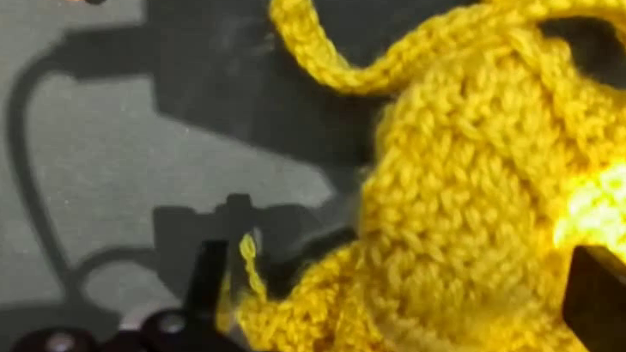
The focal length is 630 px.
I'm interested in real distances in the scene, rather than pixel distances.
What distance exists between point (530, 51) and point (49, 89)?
0.146 meters

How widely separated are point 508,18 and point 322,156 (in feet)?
0.237

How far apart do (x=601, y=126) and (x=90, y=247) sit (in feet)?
0.563

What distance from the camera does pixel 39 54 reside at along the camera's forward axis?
0.646 feet

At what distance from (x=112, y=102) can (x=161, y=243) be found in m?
0.054

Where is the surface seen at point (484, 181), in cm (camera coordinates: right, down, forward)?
(4.5, 0.2, 16.7)

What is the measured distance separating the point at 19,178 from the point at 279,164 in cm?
9.0

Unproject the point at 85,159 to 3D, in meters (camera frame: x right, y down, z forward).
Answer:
(-0.077, -0.006, 0.211)

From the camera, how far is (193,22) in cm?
19.4

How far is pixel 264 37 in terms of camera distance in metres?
0.196

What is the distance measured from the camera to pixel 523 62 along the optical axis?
17.3cm

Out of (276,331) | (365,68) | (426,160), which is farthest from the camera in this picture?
(276,331)

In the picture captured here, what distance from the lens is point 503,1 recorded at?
0.586ft

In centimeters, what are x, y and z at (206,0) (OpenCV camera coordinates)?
(-3.2, -5.3, 19.1)

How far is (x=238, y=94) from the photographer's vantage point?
20.3cm

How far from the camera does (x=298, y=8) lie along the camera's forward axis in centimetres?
18.7

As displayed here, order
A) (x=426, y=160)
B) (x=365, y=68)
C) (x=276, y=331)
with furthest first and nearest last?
1. (x=276, y=331)
2. (x=365, y=68)
3. (x=426, y=160)

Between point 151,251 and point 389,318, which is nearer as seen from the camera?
point 389,318

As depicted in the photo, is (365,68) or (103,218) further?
(103,218)

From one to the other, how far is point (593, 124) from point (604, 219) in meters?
0.027

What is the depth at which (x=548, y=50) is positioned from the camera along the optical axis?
0.573 feet

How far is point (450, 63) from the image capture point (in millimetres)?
173

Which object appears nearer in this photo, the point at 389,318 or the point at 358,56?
the point at 389,318
